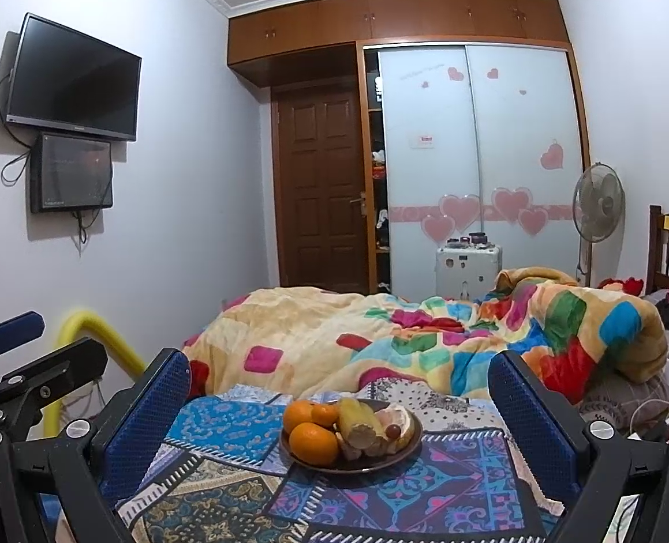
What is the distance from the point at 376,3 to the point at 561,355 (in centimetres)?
248.2

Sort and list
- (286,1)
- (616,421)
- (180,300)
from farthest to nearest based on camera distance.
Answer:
(286,1) → (180,300) → (616,421)

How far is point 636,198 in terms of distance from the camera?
1.369m

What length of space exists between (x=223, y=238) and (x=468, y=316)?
180.8 cm

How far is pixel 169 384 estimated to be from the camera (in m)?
0.101

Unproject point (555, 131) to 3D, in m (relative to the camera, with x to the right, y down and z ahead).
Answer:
(1.476, -0.920, 1.915)

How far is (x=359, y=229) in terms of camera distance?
9.676ft

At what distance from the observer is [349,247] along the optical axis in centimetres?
299.2

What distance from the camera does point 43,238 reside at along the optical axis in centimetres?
102.0

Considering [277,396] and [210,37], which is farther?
[210,37]

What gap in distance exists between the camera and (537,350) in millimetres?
720

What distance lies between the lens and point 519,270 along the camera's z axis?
46.93 inches

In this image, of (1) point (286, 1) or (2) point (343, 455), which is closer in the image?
(2) point (343, 455)

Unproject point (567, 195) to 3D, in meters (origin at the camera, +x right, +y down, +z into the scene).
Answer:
(1.543, -0.491, 1.968)

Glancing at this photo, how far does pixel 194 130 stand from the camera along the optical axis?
2.030 meters

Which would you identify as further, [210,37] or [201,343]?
[210,37]

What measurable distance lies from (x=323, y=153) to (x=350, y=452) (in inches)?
110.54

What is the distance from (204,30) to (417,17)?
4.903 ft

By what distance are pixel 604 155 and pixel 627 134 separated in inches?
12.49

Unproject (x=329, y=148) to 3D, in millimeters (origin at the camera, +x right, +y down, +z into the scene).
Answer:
(-45, -1039, 2899)

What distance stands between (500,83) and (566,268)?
4.331 feet

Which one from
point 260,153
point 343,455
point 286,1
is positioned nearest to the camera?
point 343,455

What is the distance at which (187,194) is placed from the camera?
2.003 m
